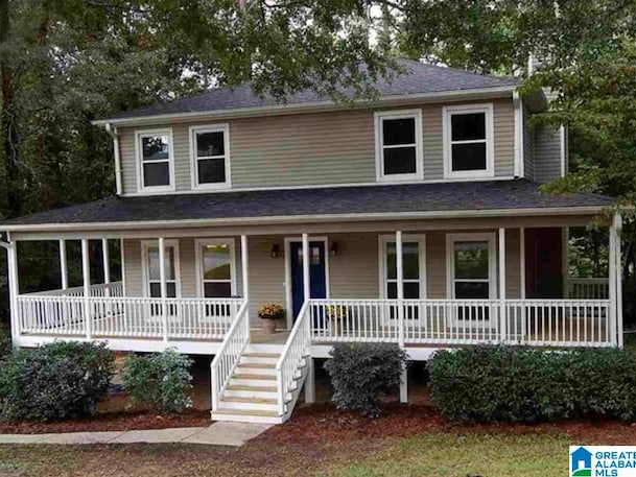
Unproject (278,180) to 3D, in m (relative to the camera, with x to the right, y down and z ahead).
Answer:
(-0.94, -1.38, 14.22)

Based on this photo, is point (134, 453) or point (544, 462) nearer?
point (544, 462)

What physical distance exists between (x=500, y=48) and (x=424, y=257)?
16.5 feet

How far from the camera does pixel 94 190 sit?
2181cm

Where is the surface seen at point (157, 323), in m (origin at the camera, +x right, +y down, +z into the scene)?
(-3.62, 1.90, 13.51)

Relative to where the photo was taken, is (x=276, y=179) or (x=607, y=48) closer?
(x=607, y=48)

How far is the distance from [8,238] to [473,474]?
11.6 m

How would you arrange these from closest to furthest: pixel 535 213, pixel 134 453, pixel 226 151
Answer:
pixel 134 453 → pixel 535 213 → pixel 226 151

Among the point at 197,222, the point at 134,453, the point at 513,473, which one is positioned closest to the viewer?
the point at 513,473

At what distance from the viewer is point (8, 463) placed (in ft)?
27.5

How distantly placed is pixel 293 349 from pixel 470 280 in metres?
4.01

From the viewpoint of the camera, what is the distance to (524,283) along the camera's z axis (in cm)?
1204

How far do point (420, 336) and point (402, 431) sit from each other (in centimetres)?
222

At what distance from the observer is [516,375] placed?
31.2ft

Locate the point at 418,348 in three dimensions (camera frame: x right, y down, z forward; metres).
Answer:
(1.86, 2.03, 11.16)

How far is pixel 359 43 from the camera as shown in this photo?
12.4 metres

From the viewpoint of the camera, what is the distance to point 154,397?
36.0ft

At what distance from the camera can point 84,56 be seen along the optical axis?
18.2m

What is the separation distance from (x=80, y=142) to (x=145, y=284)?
28.3 feet

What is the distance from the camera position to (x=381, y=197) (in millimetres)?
12480

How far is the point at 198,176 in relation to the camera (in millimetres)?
14906

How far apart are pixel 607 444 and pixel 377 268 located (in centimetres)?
593
